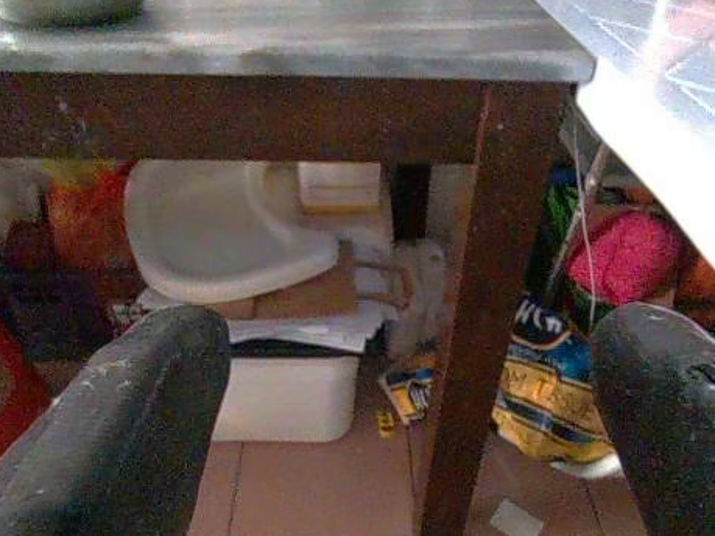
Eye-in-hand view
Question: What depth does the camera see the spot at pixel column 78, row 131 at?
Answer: 49.0 centimeters.

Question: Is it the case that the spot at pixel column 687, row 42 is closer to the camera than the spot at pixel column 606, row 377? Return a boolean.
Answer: False

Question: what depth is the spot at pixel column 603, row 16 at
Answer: 54.4 centimeters.

